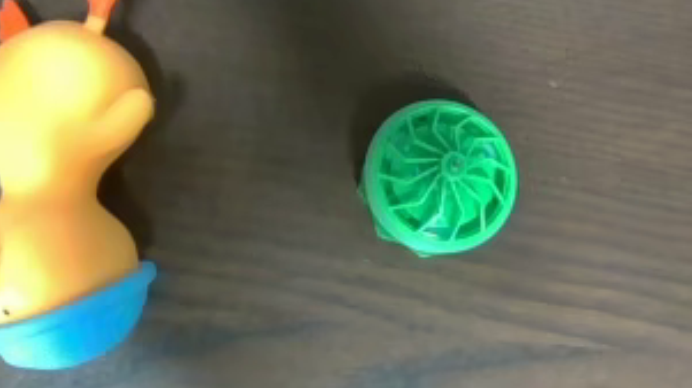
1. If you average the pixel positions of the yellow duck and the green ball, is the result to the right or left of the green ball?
left
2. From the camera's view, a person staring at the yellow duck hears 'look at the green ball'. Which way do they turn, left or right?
right
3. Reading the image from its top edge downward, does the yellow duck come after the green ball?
no
